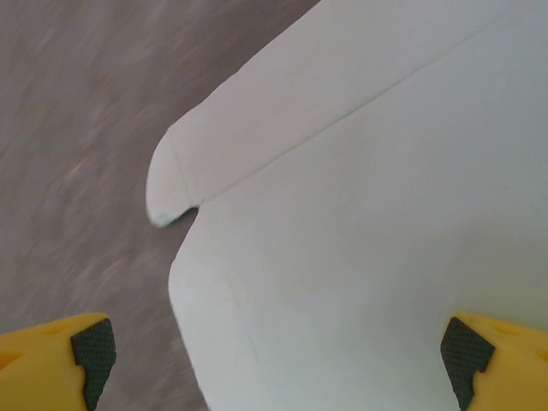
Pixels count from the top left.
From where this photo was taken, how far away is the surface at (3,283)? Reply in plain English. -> From where the picture was taken, the surface at (3,283) is about 244 millimeters away.
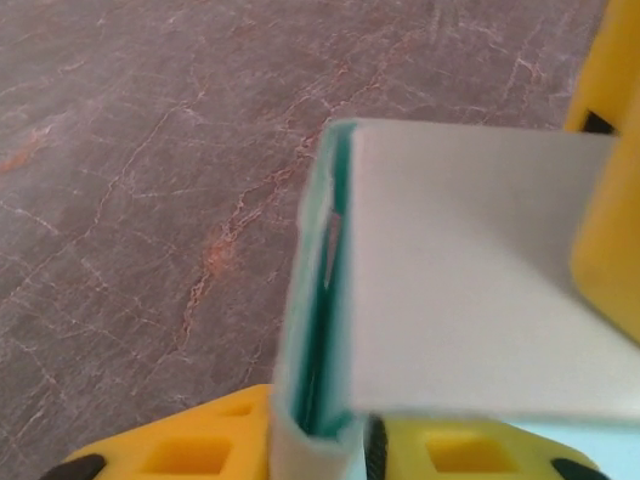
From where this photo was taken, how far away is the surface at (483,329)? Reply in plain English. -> From where the picture was taken, the surface at (483,329) is about 70 millimeters away.
